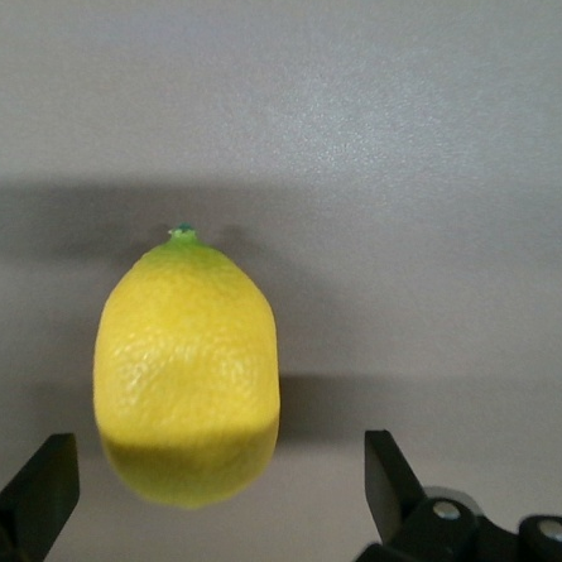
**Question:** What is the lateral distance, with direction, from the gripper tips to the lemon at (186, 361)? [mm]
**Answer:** left 9 millimeters

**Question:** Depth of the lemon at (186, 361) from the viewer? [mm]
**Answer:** 139 millimeters

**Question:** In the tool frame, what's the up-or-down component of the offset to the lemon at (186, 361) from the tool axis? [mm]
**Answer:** up 34 millimeters

